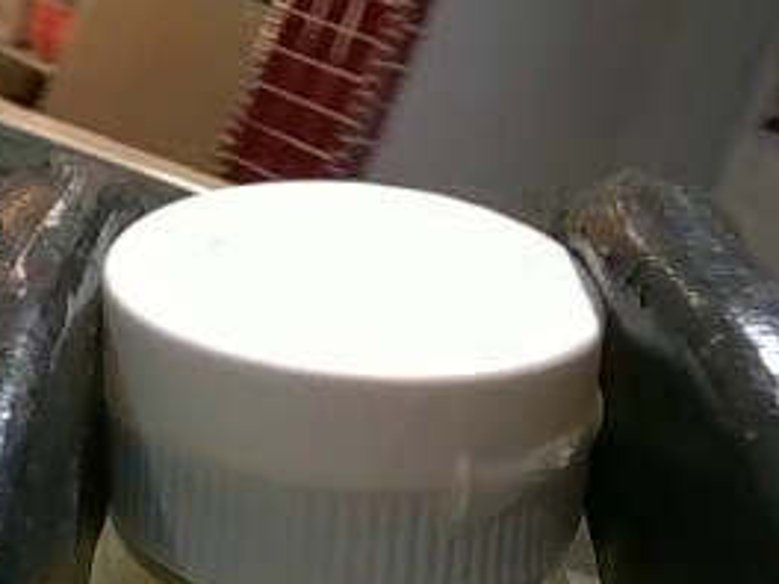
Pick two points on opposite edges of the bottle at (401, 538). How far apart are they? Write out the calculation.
Actual size ≈ 3.1 cm
Opposite edges: (104, 538), (570, 538)
Size in the image = 570 − 104 = 466 px
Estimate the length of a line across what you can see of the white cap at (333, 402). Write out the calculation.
Actual size ≈ 3.1 cm
Opposite edges: (110, 402), (597, 402)
Size in the image = 597 − 110 = 487 px
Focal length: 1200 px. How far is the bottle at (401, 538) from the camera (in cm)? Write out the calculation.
Distance = focal length × actual size ÷ size in the image = 1200 × 3.1 ÷ 466 = 8.0 cm
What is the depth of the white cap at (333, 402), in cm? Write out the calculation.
Distance = focal length × actual size ÷ size in the image = 1200 × 3.1 ÷ 487 = 7.6 cm
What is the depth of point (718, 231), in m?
0.081
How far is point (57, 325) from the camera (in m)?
0.072
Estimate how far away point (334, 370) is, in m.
0.070
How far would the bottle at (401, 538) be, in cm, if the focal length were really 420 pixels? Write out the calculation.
Distance = focal length × actual size ÷ size in the image = 420 × 3.1 ÷ 466 = 2.8 cm
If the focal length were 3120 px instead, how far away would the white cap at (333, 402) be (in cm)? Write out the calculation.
Distance = focal length × actual size ÷ size in the image = 3120 × 3.1 ÷ 487 = 19.9 cm
